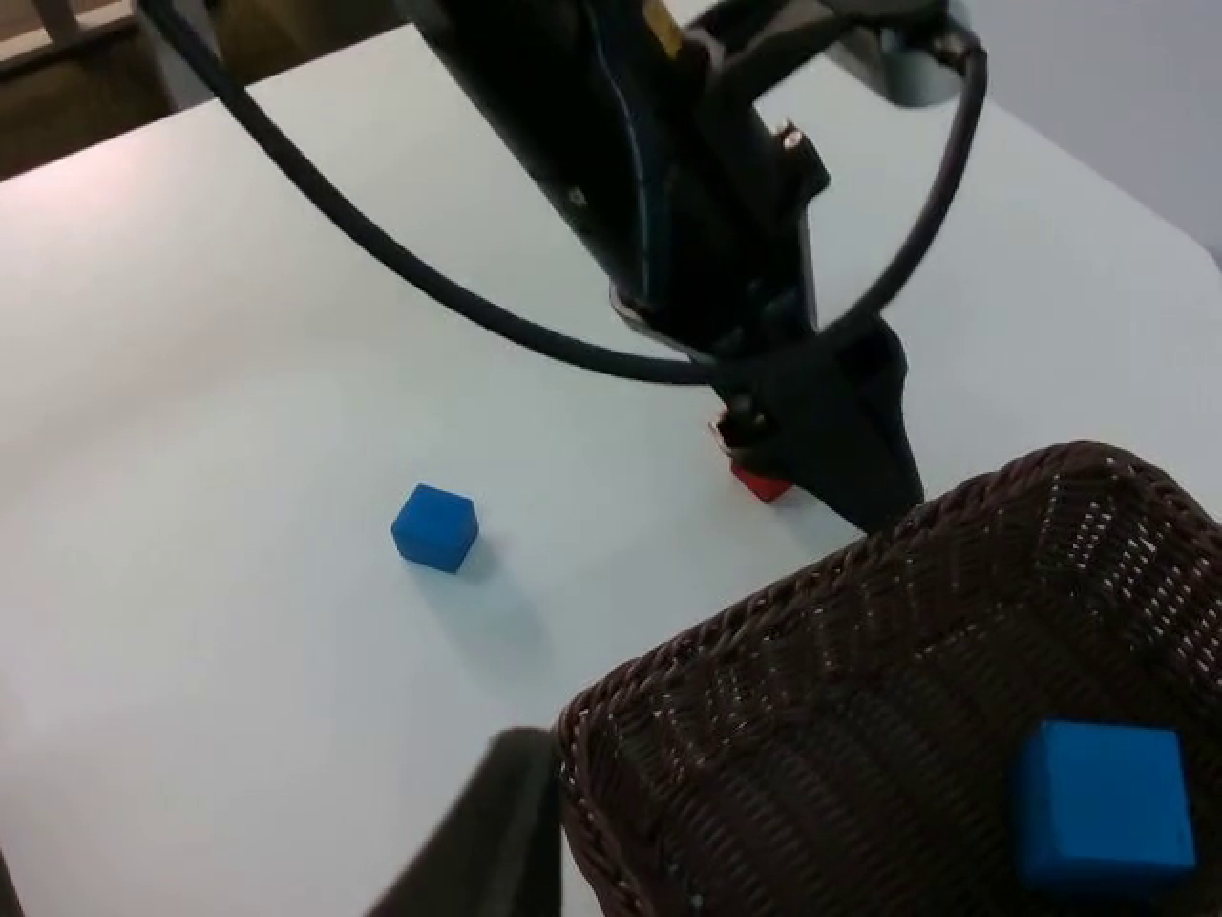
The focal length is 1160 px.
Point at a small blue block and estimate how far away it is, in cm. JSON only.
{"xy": [436, 526], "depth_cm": 54.6}
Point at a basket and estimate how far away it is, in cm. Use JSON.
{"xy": [764, 639], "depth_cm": 47.0}
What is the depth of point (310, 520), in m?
0.582
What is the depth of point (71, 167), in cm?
75.2
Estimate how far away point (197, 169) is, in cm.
75.0
